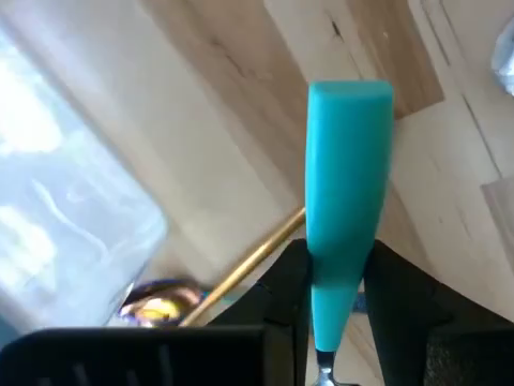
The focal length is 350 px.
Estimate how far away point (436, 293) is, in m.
0.070
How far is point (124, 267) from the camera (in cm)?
23.6
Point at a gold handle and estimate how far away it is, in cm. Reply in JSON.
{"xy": [292, 223], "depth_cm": 18.2}
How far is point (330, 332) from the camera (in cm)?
11.4
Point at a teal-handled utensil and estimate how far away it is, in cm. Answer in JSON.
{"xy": [350, 105], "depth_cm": 6.9}
